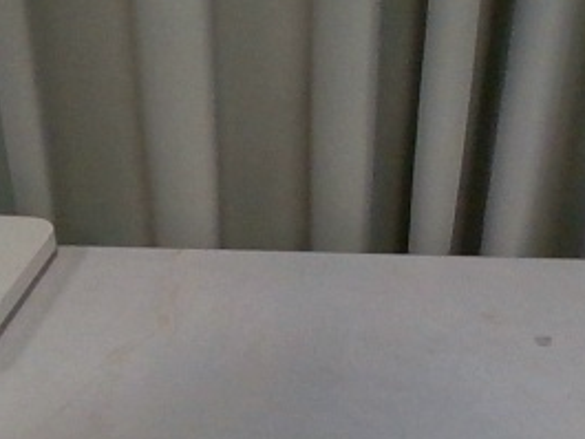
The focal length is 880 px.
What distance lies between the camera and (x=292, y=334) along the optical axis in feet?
1.536

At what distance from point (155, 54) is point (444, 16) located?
0.172 meters

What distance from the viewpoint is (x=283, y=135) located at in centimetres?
58.2

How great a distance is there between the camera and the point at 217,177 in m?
0.575

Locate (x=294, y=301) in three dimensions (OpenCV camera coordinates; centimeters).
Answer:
(0.1, 4.7, 50.4)

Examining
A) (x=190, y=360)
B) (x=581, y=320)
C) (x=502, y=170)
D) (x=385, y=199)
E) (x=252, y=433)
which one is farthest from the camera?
(x=385, y=199)

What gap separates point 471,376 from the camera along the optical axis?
0.429m

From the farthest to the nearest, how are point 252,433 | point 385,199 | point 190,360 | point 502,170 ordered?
point 385,199 → point 502,170 → point 190,360 → point 252,433

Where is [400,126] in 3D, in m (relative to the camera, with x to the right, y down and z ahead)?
(0.067, -0.057, 0.567)

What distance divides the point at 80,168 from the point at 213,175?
0.314 ft

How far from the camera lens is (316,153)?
57.3cm

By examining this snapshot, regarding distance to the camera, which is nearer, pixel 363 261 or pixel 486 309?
pixel 486 309

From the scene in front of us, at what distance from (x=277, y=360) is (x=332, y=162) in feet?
0.557

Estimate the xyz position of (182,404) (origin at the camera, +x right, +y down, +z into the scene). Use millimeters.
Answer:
(-52, 88, 407)

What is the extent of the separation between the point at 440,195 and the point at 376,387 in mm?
173

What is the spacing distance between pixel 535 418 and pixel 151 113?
0.305 metres

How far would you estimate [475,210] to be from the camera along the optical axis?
575mm

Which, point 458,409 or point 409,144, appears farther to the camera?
point 409,144

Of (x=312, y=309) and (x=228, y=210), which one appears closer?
(x=312, y=309)

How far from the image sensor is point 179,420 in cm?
39.6

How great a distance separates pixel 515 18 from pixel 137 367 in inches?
11.12

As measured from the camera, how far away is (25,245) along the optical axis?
52.0cm

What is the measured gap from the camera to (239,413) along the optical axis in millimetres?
401
